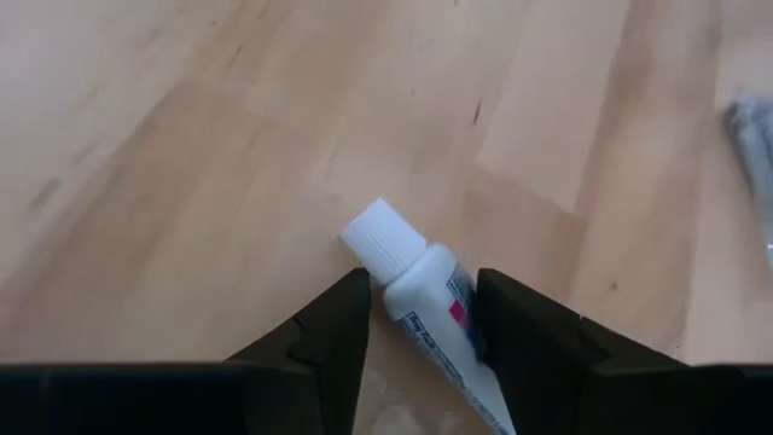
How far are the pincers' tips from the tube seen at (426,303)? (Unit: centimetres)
1.8 cm.
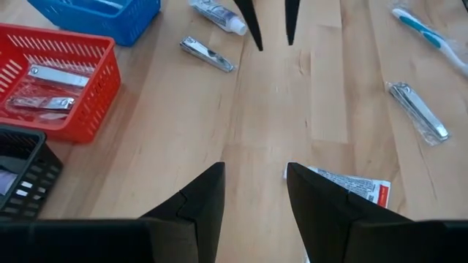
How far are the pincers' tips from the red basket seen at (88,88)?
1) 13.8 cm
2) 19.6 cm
2
